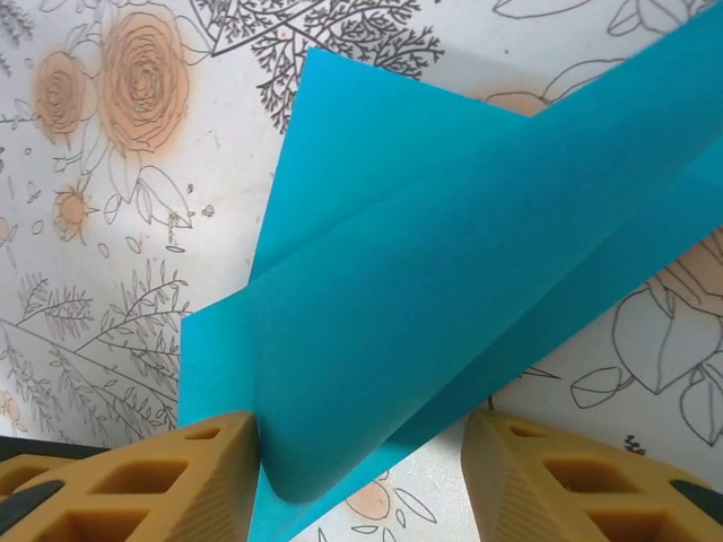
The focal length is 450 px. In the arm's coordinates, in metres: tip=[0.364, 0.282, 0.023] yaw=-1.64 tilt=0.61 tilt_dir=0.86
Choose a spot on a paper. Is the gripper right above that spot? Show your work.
Paper: at (408, 435)
Going straight down, the gripper lands at: (365, 432)
Error right in the picture ≈ 0.007 m
Error up in the picture ≈ -0.003 m
Picture right, in the arm's axes = (cos(yaw), sin(yaw)) = (cos(-1.64), sin(-1.64)) = (-0.069, -0.998)
Picture up, in the arm's axes = (-sin(yaw), cos(yaw)) = (0.998, -0.069)
Move = error right * picture right + error up * picture up = 0.007 * (-0.069, -0.998) + (-0.003) * (0.998, -0.069) = (-0.003, -0.007) m
New position = tip + move = (0.364, 0.282) + (-0.003, -0.007) = (0.361, 0.275) m
Length of the move = sqrt((-0.003)^2 + (-0.007)^2) = 0.008 m
Lined up (within 0.02 m)? 0.008 < 0.02, so yes
